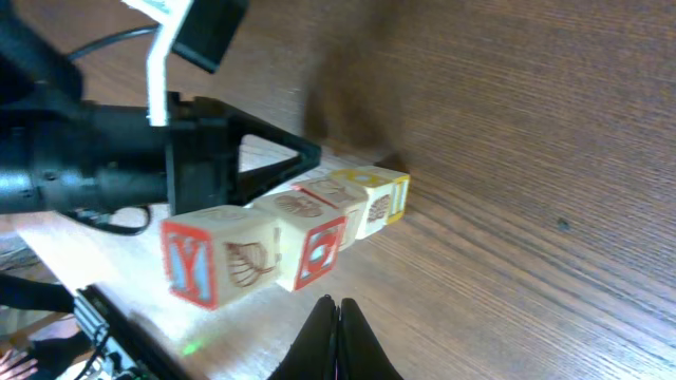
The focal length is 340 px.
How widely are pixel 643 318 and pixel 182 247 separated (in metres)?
0.22

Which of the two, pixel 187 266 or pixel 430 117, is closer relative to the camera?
pixel 187 266

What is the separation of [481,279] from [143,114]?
0.724 ft

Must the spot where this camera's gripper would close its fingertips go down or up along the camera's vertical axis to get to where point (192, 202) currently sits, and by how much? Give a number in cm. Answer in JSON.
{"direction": "up", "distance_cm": 2.8}

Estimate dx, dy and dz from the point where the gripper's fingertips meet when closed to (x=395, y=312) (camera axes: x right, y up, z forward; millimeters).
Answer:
(45, -56, 156)

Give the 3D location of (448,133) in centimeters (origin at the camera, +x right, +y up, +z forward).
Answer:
(7.1, 3.4, 21.3)

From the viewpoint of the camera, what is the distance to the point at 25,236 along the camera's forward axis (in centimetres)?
66.5

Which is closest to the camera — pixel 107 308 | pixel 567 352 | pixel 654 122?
pixel 654 122

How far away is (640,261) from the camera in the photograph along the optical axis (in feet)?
0.56

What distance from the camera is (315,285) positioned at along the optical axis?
0.29 meters

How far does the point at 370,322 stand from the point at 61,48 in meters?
0.55

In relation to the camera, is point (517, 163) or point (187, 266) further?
point (517, 163)

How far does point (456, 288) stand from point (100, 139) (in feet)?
0.73

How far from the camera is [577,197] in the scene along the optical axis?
182mm

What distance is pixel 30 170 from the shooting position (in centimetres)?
15.7

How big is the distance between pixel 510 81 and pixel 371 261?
0.15 m

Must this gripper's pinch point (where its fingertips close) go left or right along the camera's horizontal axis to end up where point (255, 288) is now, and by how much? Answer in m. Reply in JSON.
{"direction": "left", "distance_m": 0.030}

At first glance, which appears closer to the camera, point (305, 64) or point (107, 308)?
point (305, 64)

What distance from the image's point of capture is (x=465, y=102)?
20.5cm

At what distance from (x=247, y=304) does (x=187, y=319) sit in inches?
4.44

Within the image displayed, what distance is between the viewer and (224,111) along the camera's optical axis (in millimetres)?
189

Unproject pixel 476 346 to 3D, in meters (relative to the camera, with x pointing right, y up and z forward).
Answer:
(0.093, -0.103, 0.222)

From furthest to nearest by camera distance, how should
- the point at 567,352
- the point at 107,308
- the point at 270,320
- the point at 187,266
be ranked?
the point at 107,308 > the point at 270,320 > the point at 567,352 > the point at 187,266

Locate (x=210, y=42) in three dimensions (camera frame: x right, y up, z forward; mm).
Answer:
(-61, 72, 169)

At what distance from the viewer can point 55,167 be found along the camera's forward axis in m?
0.16

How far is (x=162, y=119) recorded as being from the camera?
173mm

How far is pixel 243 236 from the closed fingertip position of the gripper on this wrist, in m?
0.05
